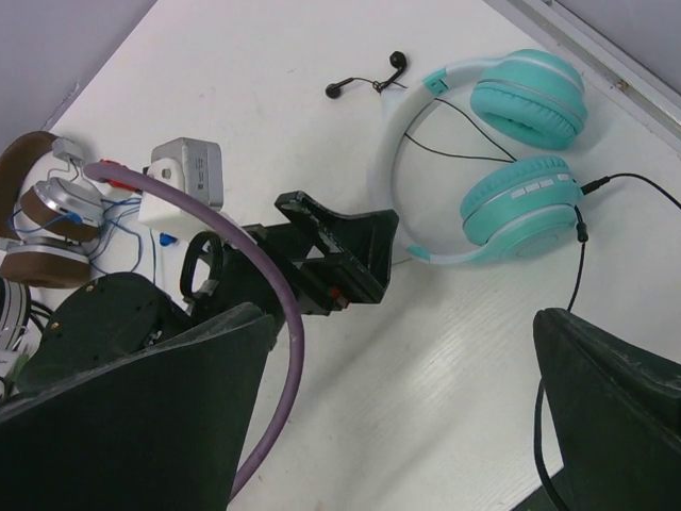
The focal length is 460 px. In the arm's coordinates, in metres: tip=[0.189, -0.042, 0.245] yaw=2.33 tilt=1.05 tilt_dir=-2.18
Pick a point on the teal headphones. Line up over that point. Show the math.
Teal headphones: pixel (516, 210)
Where the gripper would land: (504, 318)
Gap right in the picture: about 0.020 m
Gap up in the picture: about 0.073 m
Picture right, in the arm's axes = (cos(yaw), sin(yaw)) = (cos(2.33), sin(2.33)) = (-0.688, 0.725)
Picture up, in the arm's axes = (-sin(yaw), cos(yaw)) = (-0.725, -0.688)
Move = gap right * picture right + gap up * picture up = 0.020 * (-0.688, 0.725) + 0.073 * (-0.725, -0.688) = (-0.067, -0.036) m
Target = tip + move = (0.189, -0.042) + (-0.067, -0.036) = (0.122, -0.078) m
Length of the move = sqrt((-0.067)^2 + (-0.036)^2) = 0.076 m
Lined up before the move (within 0.02 m)? 0.076 >= 0.02, so no
